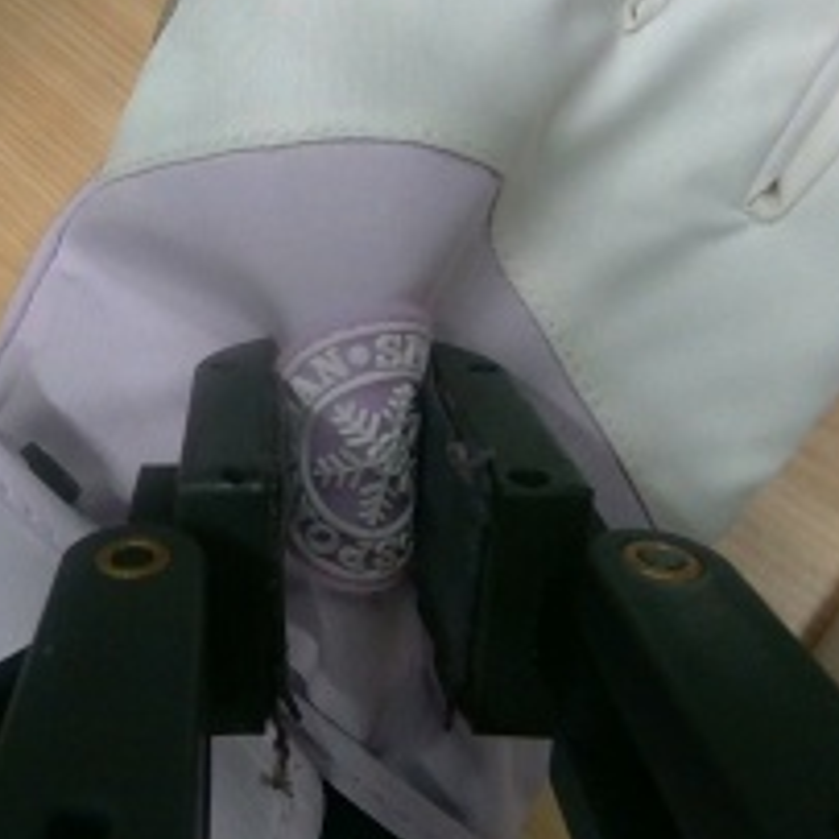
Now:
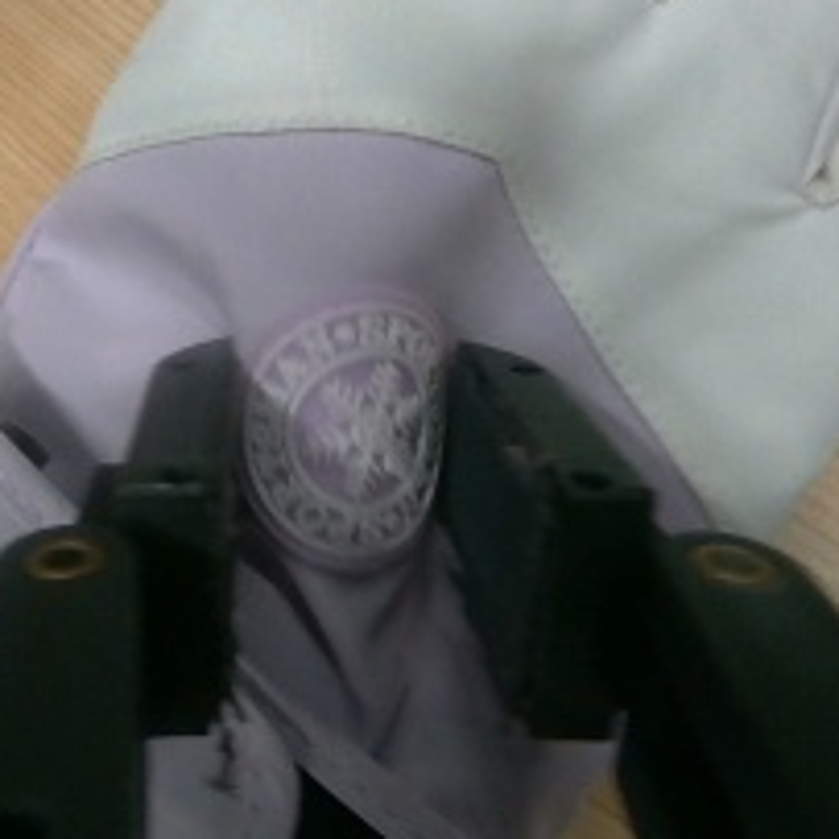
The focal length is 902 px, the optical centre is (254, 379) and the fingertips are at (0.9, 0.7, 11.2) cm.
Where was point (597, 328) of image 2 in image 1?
[557, 334]
